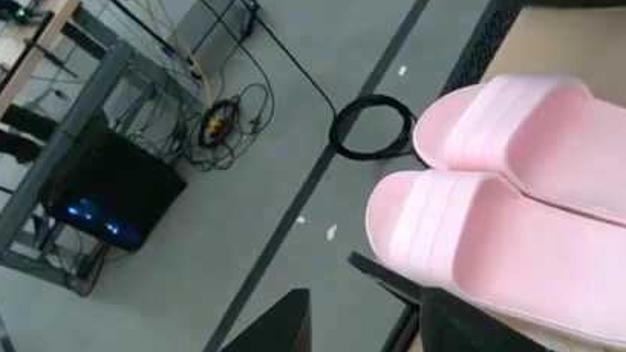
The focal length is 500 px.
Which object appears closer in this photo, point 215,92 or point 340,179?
point 340,179

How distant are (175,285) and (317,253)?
0.790 m

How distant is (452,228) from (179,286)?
6.680ft

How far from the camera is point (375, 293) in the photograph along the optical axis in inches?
63.41

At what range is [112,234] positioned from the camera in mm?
2416

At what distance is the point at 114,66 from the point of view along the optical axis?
2.479m

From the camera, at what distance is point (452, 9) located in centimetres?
203.6

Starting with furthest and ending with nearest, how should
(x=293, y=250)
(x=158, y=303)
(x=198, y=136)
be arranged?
(x=198, y=136) > (x=158, y=303) > (x=293, y=250)

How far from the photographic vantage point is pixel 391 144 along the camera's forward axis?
71.45 inches

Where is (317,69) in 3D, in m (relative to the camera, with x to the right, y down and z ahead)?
(0.020, -0.491, 2.361)

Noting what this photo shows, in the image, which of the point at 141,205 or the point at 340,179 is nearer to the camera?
the point at 340,179

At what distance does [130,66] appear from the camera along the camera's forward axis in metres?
2.607

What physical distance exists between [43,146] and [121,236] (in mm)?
558

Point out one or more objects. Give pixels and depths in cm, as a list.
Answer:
- pink slides (557, 213): 34.7 cm

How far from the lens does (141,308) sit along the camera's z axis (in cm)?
230.1

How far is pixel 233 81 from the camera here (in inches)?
107.76

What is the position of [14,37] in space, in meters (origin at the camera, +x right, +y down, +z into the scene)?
(-1.378, -0.635, 2.334)

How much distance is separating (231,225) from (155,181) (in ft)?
1.787
